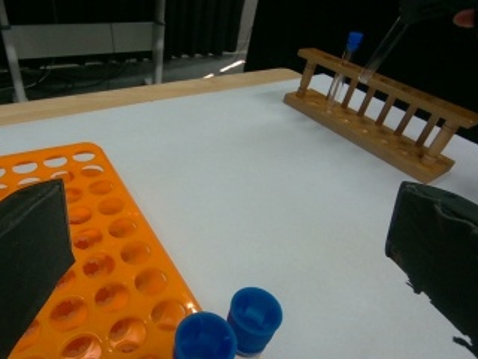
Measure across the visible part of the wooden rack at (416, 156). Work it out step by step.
Actual size ~ 21.5 cm
Edge pixels: (299, 87), (446, 146)
Size in the image = sqrt((446 - 299)**2 + (146 - 87)**2) = 158 px
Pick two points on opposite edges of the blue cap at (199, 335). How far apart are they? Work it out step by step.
Actual size ~ 1.6 cm
Edge pixels: (175, 335), (233, 335)
Size in the image = 233 - 175 = 58 px
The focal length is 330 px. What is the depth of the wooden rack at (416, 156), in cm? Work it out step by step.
Distance = focal length * actual size / size in the image = 330 * 21.5 / 158 = 44.9 cm
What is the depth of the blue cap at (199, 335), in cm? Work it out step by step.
Distance = focal length * actual size / size in the image = 330 * 1.6 / 58 = 9.1 cm
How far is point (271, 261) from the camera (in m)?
0.27
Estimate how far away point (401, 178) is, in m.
0.39
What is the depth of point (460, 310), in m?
0.07
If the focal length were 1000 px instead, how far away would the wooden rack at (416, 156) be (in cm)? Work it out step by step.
Distance = focal length * actual size / size in the image = 1000 * 21.5 / 158 = 136.1 cm
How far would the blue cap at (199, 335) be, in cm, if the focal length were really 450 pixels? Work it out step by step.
Distance = focal length * actual size / size in the image = 450 * 1.6 / 58 = 12.4 cm
